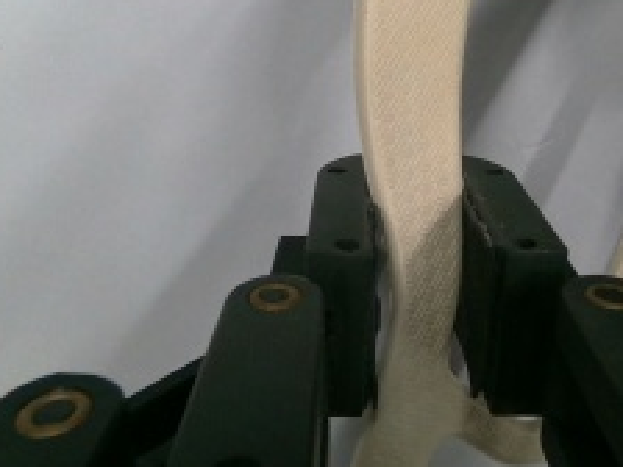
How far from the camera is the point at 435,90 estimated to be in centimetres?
8.0

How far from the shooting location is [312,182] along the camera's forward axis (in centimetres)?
12.7

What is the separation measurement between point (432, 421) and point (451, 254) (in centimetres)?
2.5

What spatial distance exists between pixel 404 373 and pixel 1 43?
103 mm

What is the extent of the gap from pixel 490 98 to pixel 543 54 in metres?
0.019

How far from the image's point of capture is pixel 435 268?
0.085 m

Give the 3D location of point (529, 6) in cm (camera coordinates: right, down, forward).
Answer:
(5.3, -5.5, 13.9)

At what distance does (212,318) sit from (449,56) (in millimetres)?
69

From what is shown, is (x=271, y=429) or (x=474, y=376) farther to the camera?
(x=474, y=376)

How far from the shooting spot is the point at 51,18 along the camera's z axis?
12.7 centimetres

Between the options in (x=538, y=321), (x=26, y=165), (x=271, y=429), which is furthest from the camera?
(x=26, y=165)

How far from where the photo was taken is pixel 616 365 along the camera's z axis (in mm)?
57

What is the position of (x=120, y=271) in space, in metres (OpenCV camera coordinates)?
(-0.036, 0.007, 0.121)

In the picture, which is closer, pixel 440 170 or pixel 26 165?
pixel 440 170

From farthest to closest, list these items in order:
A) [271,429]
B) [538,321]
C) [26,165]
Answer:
[26,165] → [538,321] → [271,429]

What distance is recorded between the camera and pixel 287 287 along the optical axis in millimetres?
74

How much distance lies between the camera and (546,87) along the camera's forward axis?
0.446 ft

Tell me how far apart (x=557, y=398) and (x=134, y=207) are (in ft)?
0.283

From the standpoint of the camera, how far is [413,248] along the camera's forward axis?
84mm

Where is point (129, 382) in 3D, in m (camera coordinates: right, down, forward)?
(-0.034, 0.028, 0.118)

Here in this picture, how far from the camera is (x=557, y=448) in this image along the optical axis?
7.2 cm

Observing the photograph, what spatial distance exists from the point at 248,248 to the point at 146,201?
0.022 metres

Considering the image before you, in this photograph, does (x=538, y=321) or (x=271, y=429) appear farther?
(x=538, y=321)
